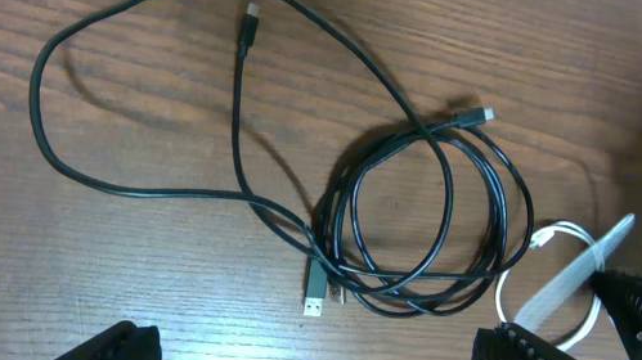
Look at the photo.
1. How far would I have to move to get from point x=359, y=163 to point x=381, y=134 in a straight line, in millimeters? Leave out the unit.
30
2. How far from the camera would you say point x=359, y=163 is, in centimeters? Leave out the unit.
29
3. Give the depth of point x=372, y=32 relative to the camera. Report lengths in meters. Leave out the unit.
0.30
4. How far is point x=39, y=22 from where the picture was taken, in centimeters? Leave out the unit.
25
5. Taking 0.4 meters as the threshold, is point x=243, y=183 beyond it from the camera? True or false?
False.
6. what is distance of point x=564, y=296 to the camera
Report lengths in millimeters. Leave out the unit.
346
